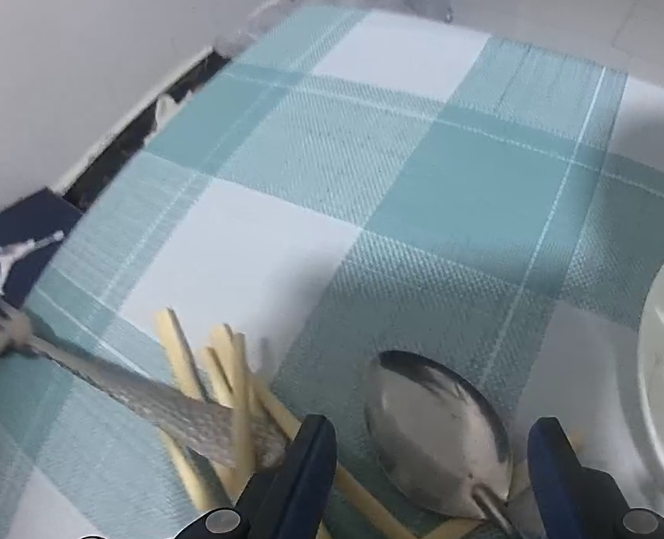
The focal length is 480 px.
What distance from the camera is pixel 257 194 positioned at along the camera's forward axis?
191 millimetres

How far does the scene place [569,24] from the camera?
3.018 feet

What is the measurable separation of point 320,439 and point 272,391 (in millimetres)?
41

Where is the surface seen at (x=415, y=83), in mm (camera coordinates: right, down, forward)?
(35, -86, 207)

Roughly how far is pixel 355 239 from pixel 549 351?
0.250 feet

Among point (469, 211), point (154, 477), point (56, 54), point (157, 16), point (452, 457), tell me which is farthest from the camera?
point (157, 16)

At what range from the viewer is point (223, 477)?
0.133 m

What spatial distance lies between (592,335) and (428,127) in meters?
0.107

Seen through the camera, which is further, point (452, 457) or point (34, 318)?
point (34, 318)

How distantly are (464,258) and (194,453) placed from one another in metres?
0.109

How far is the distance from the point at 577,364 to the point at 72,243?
21.6 centimetres

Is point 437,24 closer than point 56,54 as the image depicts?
Yes

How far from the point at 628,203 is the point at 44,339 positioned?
0.242 m

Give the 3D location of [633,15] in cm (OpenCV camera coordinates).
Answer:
(72.3, -68.0, 92.4)

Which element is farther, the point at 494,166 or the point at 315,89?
the point at 315,89

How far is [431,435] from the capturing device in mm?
121

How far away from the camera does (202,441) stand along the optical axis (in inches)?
5.46

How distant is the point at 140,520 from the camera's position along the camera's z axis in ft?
0.438

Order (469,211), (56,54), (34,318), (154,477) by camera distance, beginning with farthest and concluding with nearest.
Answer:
(56,54)
(34,318)
(469,211)
(154,477)

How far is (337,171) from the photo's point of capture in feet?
0.616

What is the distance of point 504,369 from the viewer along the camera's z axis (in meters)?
0.133

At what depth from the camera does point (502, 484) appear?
113 mm

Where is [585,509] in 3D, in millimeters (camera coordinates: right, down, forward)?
(44, 44, 70)
